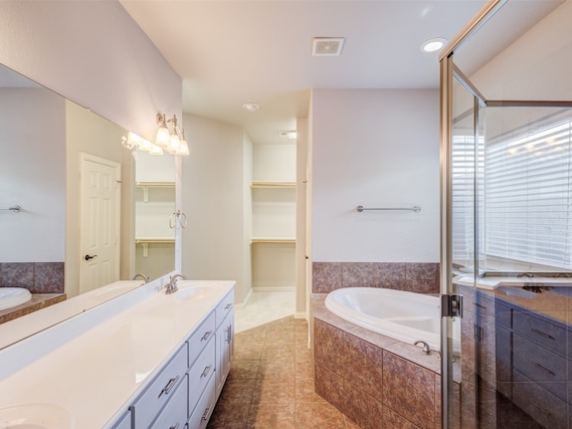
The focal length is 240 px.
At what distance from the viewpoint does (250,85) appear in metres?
2.32

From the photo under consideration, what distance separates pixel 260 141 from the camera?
13.2ft

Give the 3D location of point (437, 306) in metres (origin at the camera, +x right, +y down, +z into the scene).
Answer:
(1.31, 0.79, 2.05)

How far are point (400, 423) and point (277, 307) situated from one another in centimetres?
230

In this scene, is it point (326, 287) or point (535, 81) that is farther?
point (326, 287)

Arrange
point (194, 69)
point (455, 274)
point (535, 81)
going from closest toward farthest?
point (455, 274), point (535, 81), point (194, 69)

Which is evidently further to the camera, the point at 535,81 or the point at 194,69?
the point at 194,69

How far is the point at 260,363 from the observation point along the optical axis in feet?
7.37

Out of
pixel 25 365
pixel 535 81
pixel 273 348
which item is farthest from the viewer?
pixel 273 348

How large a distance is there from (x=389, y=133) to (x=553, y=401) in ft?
7.07

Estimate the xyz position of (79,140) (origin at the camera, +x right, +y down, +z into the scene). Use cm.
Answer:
(-97, -35, 119)

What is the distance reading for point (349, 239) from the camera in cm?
239

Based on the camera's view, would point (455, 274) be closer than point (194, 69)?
Yes

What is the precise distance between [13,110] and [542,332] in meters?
2.66

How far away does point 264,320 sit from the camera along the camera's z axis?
3100mm

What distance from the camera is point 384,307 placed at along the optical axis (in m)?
2.21

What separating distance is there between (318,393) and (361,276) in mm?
1042

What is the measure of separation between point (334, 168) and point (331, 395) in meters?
1.88

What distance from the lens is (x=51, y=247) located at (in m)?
1.08

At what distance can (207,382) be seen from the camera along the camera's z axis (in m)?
1.49

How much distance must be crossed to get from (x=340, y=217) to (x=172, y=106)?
70.7 inches

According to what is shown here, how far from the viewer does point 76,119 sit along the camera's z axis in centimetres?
118

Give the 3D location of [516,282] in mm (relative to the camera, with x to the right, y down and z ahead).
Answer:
(1401, 414, 1430)
